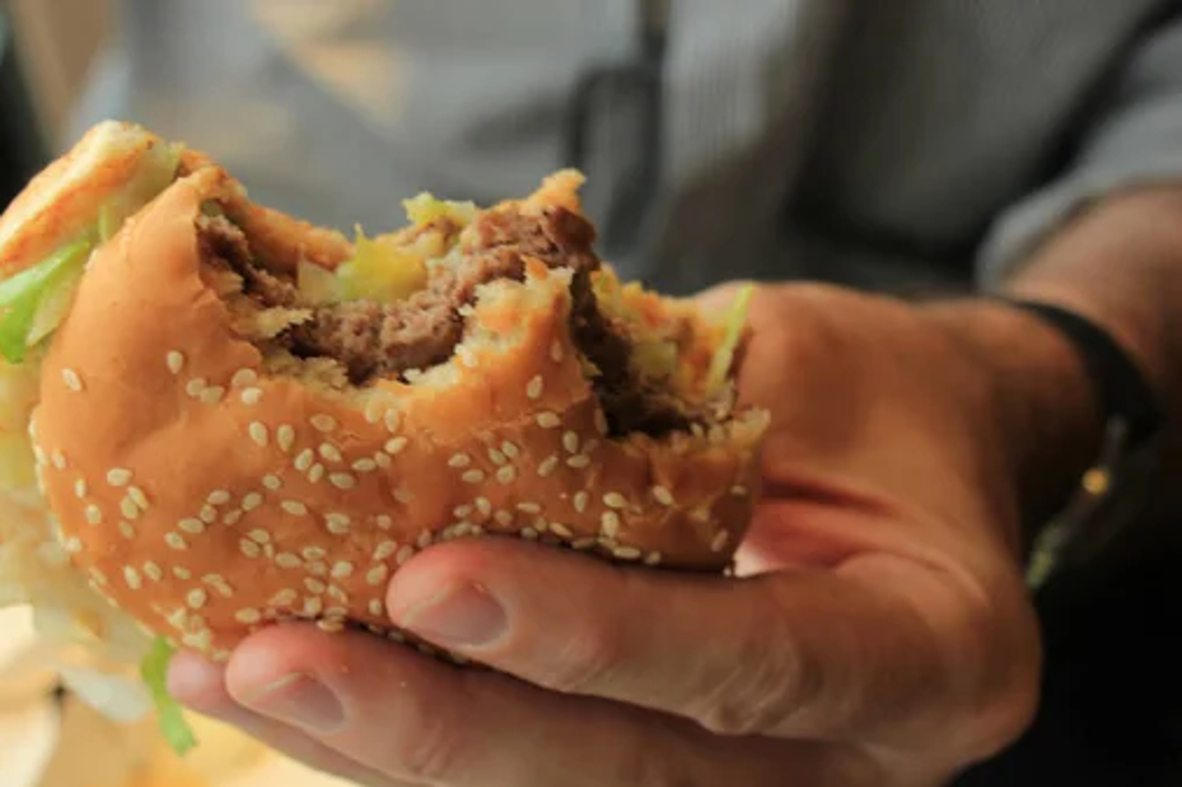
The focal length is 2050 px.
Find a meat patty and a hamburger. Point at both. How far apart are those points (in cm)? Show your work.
Meat patty: pixel (442, 300), depth: about 27.2 cm
Hamburger: pixel (311, 402), depth: about 26.1 cm
Gap across the image: about 2.2 cm
Depth gap = 27.2 - 26.1 = 1.1 cm
Total distance = sqrt(gap across the image^2 + depth gap^2) = sqrt(2.2^2 + 1.1^2) = 2.5 cm
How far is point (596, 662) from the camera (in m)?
0.272
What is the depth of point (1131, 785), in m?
0.389
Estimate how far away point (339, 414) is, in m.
0.262
